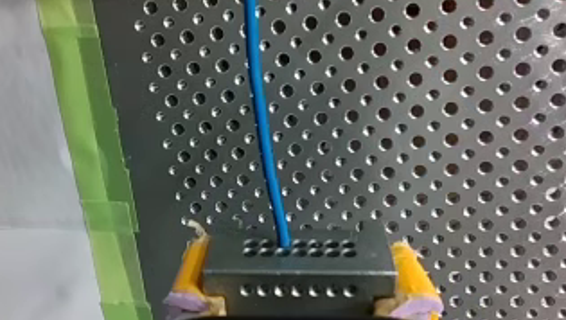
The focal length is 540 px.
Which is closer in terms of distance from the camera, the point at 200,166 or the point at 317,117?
the point at 317,117

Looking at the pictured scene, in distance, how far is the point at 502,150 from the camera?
1.109 feet

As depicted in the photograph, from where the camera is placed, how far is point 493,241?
357mm

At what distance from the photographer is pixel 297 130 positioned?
0.357 meters

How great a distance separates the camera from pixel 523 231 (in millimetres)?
350

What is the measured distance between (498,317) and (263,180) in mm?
192

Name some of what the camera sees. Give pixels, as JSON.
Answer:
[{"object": "blue cable", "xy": [261, 110]}, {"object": "black connector", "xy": [297, 263]}]

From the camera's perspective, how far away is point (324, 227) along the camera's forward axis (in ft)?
1.242

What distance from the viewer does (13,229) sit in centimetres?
44.6

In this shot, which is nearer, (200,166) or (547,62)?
(547,62)

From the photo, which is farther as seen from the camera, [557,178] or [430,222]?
[430,222]

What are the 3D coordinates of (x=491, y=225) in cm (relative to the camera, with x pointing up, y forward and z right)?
(-4.3, 35.6, 13.8)

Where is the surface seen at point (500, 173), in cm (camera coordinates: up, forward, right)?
(-0.9, 33.9, 13.7)

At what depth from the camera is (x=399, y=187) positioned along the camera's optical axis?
0.357 m

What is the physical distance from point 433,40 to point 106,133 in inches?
9.05

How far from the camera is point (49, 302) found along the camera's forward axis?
1.516 ft

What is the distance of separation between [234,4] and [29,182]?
219 mm

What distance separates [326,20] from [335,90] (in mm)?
43
